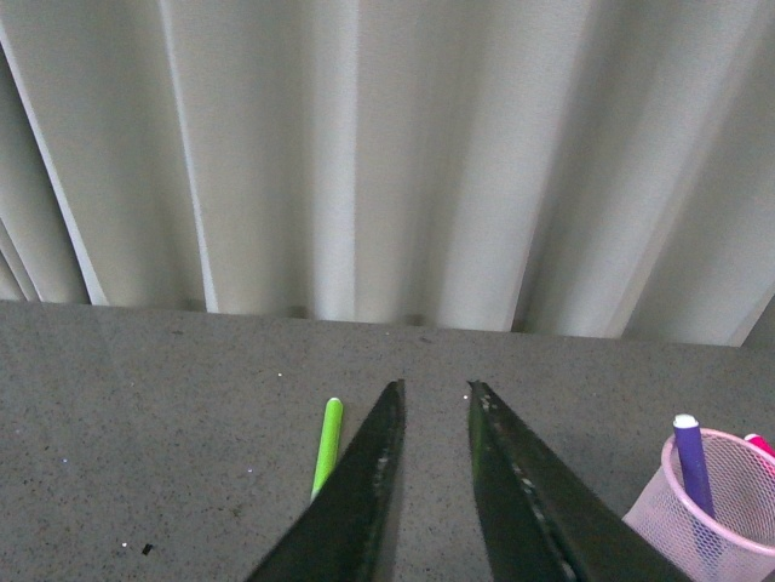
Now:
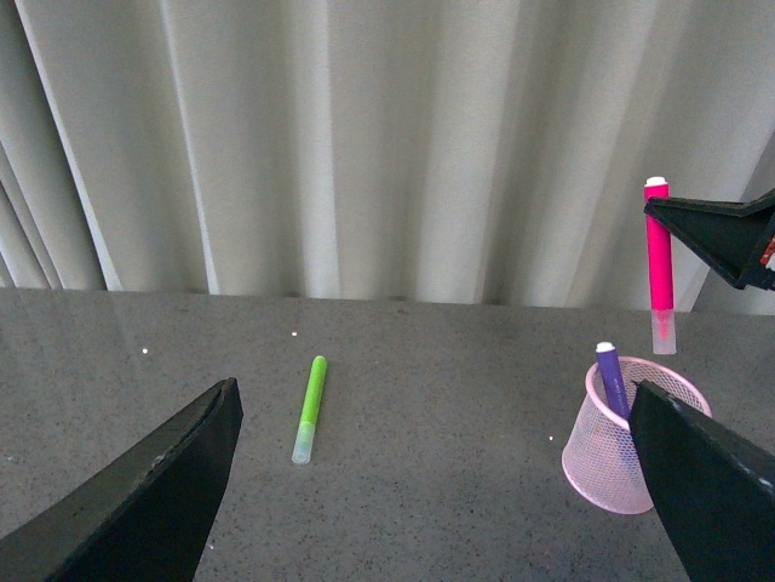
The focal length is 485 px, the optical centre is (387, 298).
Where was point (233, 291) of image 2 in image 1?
[233, 310]
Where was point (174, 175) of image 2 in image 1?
[169, 178]
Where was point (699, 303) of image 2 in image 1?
[751, 337]
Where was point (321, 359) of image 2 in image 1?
[336, 401]
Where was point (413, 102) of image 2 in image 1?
[451, 105]
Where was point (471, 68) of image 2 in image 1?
[525, 69]
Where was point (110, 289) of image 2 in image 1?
[94, 303]
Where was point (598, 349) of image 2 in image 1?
[678, 424]
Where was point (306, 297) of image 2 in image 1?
[317, 319]
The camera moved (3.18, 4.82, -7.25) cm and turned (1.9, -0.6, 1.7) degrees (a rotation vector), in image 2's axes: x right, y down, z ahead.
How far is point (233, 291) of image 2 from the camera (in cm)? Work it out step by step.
In image 1: (233, 310)
Lens distortion: small
Corrected for the turn = (233, 310) rotated by (-1.9, 0.6, -1.7) degrees = (239, 331)
Disparity in y = 331 - 291 = 40 px
Pixels from centre = 331 - 298 = 33 px
Depth = (focal length * move down - pixels from centre * move ahead) / disparity = (485 * 4.82 - 33 * (-7.25)) / 40 = (2337.7 - (-239.25)) / 40 = 2576.95 / 40 = 64.4 cm
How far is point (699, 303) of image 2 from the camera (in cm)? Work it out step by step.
In image 1: (751, 337)
Lens distortion: small
Corrected for the turn = (751, 337) rotated by (-1.9, 0.6, -1.7) degrees = (761, 343)
Disparity in x = 761 - 699 = 62 px
Pixels from centre = 761 - 387 = 374 px
Depth = (focal length * move right - pixels from centre * move ahead) / disparity = (485 * 3.18 - 374 * (-7.25)) / 62 = (1542.3 - (-2711.5)) / 62 = 4253.8 / 62 = 68.6 cm
